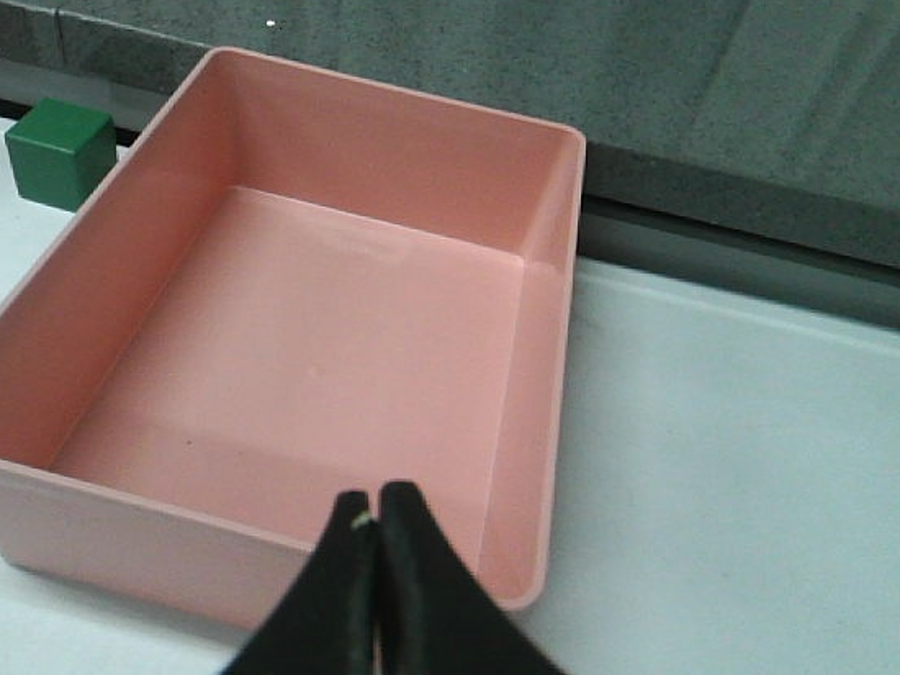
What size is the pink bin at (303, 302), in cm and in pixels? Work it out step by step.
Actual size ≈ 23.7 cm
Edge pixels: (19, 286), (559, 412)
Size in the image = sqrt((559 - 19)^2 + (412 - 286)^2) = 555 px
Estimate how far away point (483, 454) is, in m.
0.430
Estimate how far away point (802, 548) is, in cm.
41.7
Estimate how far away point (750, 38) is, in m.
0.622
